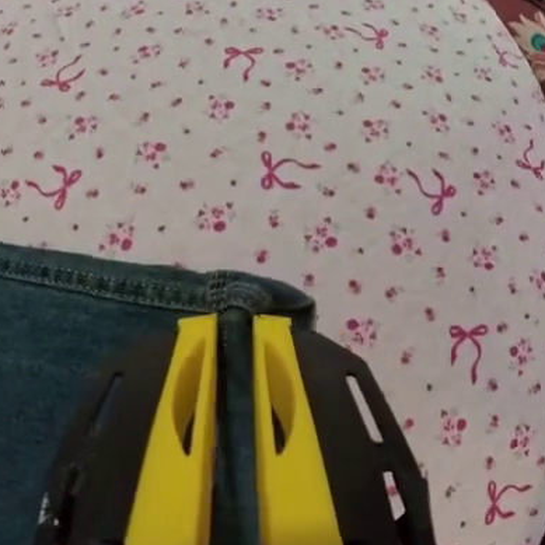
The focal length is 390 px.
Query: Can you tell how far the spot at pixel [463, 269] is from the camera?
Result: 9.8 inches
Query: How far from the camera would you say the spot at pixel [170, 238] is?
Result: 9.2 inches
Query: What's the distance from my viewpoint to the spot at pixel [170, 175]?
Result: 9.7 inches
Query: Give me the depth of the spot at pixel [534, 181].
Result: 11.1 inches
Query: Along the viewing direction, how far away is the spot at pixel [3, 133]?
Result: 9.7 inches
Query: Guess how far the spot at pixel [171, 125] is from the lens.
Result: 10.2 inches
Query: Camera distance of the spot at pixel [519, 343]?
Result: 9.4 inches
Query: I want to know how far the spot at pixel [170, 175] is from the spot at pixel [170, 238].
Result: 1.8 inches
